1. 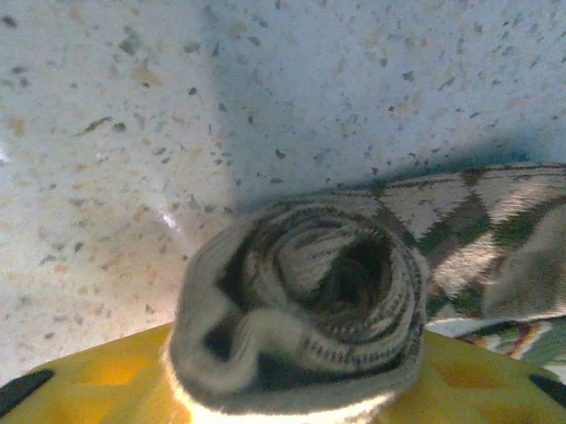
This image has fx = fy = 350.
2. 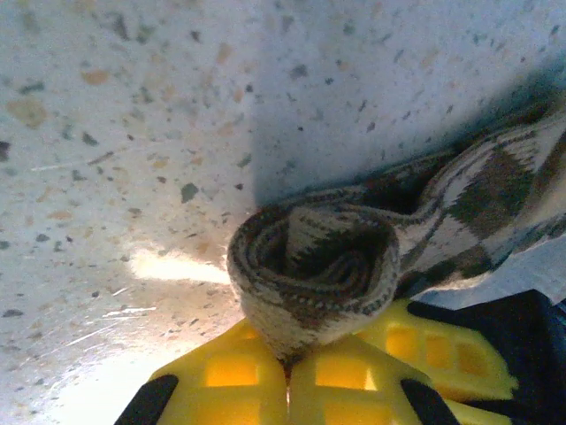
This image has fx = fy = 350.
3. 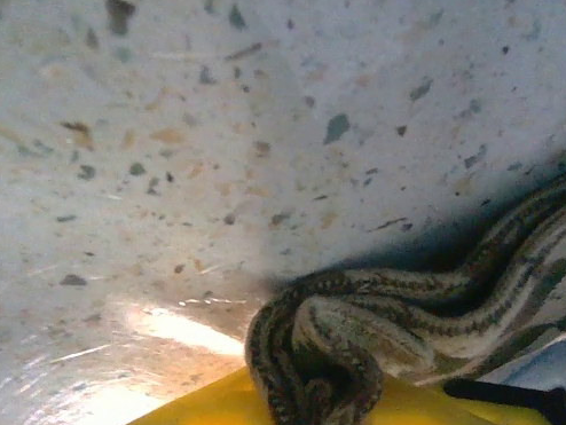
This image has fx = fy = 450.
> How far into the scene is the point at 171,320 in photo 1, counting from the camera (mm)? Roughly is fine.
The point at 171,320 in photo 1 is at a depth of 105 mm.
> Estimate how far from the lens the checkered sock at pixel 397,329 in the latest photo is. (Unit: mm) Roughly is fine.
The z-distance from the camera to the checkered sock at pixel 397,329 in the latest photo is 79 mm.
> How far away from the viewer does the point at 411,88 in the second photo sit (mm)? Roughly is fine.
Seen from the camera, the point at 411,88 in the second photo lies at a depth of 72 mm.
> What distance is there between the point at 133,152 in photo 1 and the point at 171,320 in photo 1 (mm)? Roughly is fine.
From the point at 133,152 in photo 1 to the point at 171,320 in photo 1 it is 57 mm.
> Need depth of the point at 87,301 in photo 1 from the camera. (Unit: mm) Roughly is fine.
The point at 87,301 in photo 1 lies at roughly 90 mm from the camera.
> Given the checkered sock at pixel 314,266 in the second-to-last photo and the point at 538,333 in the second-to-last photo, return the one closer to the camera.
Of the point at 538,333 in the second-to-last photo and the checkered sock at pixel 314,266 in the second-to-last photo, the one nearer the lens is the checkered sock at pixel 314,266 in the second-to-last photo.
